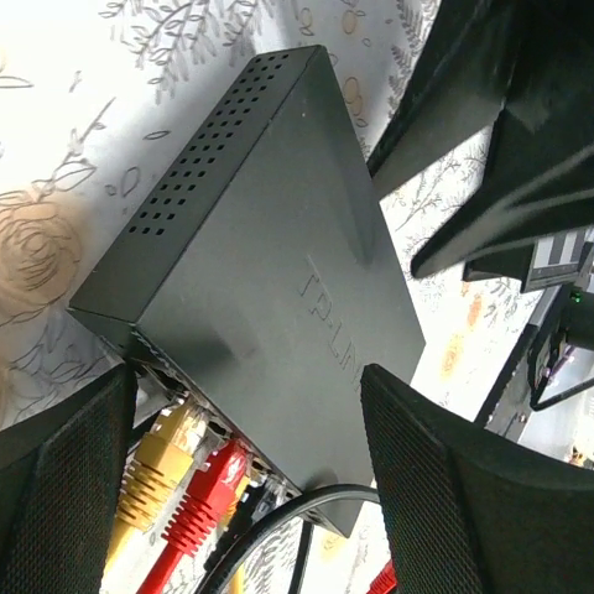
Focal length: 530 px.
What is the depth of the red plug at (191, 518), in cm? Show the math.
Real span: about 1.2 cm
Endpoints: (176, 510), (211, 530)
Apparent span = sqrt((211 - 176)^2 + (530 - 510)^2) = 40 px
Depth = focal length * real span / apparent span = 530 * 1.2 / 40 = 15.9 cm
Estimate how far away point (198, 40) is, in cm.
14.9
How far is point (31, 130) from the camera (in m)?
0.12
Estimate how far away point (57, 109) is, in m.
0.12
